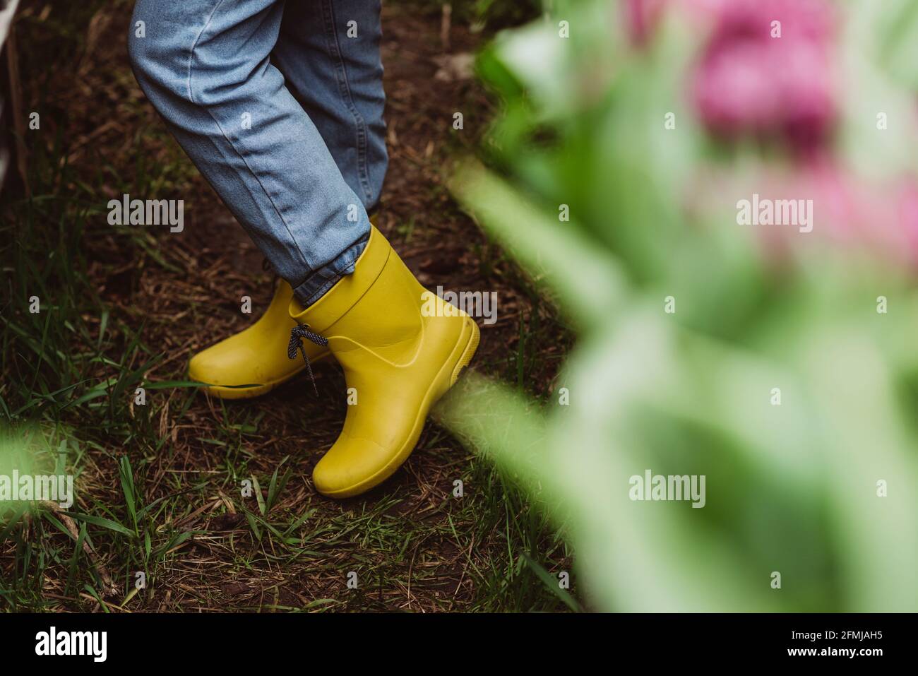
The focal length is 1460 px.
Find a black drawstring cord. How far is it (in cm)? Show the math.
Location: (299, 345)
Edge pixels: (299, 324), (317, 396)
Size in pixels = √((317 − 299)² + (396 − 324)²) = 74 px
Actual size ≈ 7.5 cm
Depth = focal length × actual size / size in pixels = 1460 × 7.5 / 74 = 148.0 cm
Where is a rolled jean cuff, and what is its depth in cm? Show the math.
Location: (330, 274)
Edge pixels: (299, 300), (369, 239)
Size in pixels = √((369 − 299)² + (300 − 239)²) = 93 px
Actual size ≈ 9.2 cm
Depth = focal length × actual size / size in pixels = 1460 × 9.2 / 93 = 144.4 cm
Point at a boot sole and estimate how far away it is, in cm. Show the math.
Location: (426, 406)
Edge pixels: (352, 496), (479, 330)
Size in pixels = √((479 − 352)² + (496 − 330)²) = 209 px
Actual size ≈ 22.2 cm
Depth = focal length × actual size / size in pixels = 1460 × 22.2 / 209 = 155.1 cm
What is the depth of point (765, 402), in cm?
74.6
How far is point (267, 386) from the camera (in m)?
1.614
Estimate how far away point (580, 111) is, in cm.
80.5
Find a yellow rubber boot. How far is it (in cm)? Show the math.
Location: (384, 364)
Edge pixels: (364, 490), (397, 253)
Size in pixels = √((397 − 364)² + (490 − 253)²) = 239 px
Actual size ≈ 24.6 cm
Depth = focal length × actual size / size in pixels = 1460 × 24.6 / 239 = 150.3 cm
